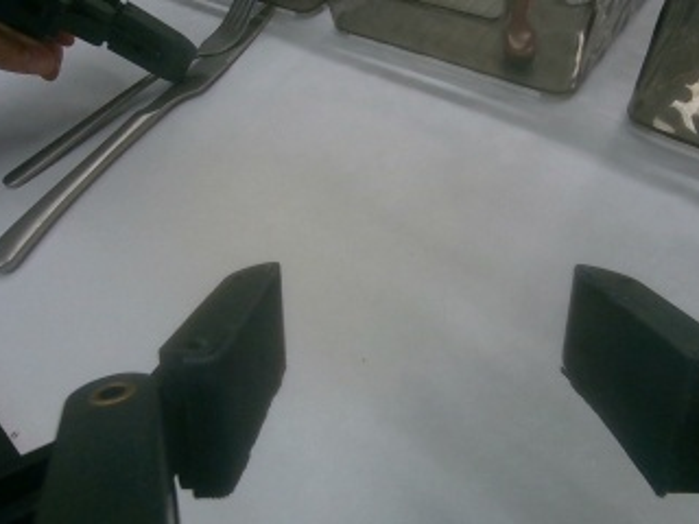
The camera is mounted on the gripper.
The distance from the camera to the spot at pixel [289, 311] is 0.190 metres.
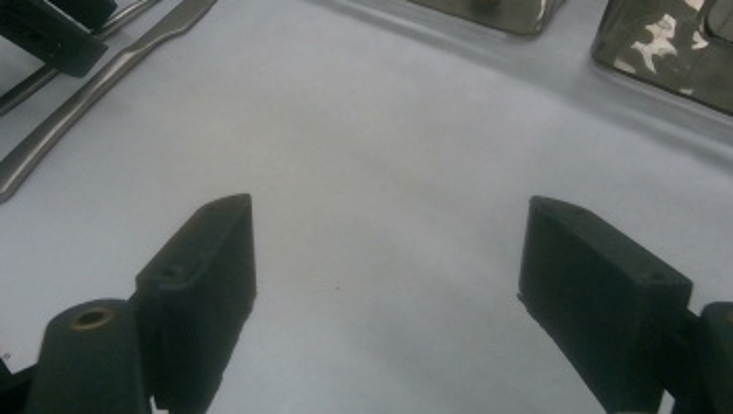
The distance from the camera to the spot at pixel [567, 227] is 0.083 metres.
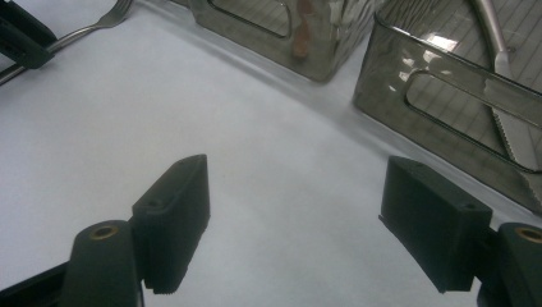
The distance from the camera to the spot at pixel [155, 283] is 0.069 metres.
